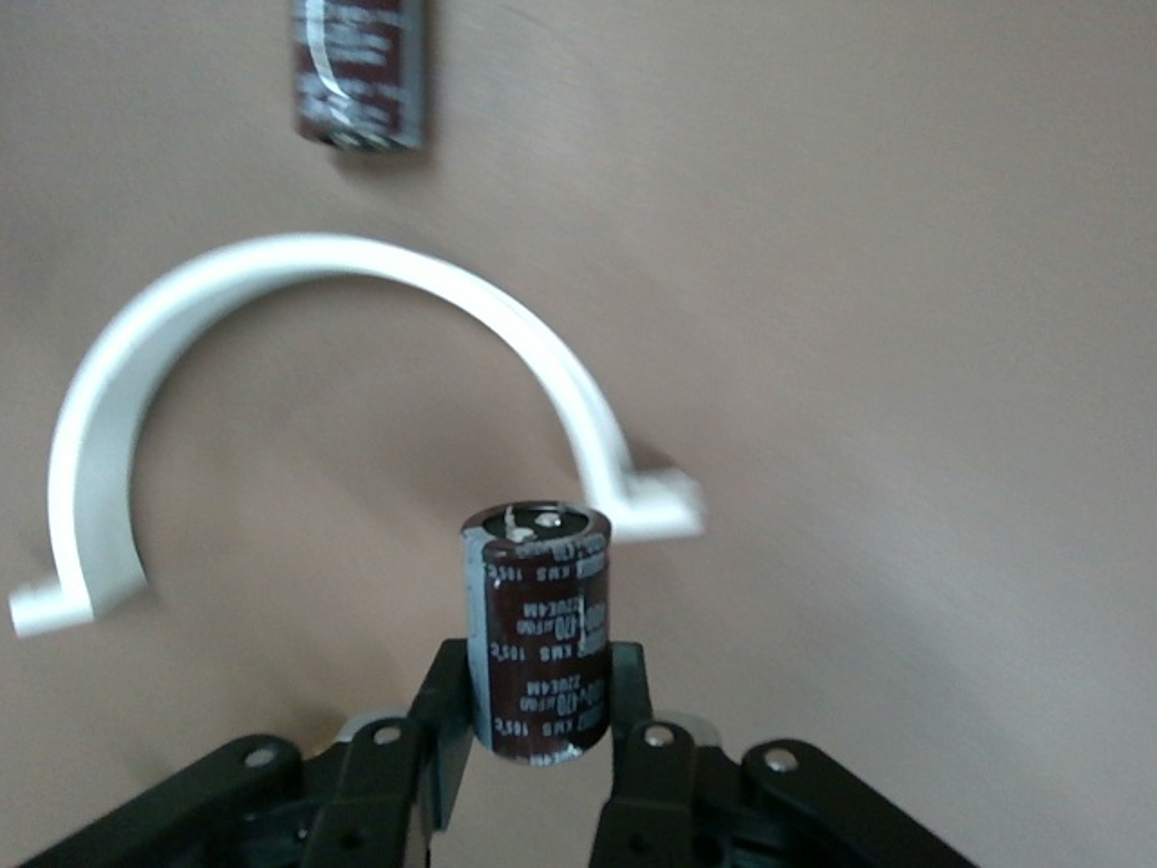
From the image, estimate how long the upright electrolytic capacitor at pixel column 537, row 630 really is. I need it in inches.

Looks like 2.0 inches.

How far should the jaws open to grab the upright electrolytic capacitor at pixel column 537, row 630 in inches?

Looks like 1.1 inches.

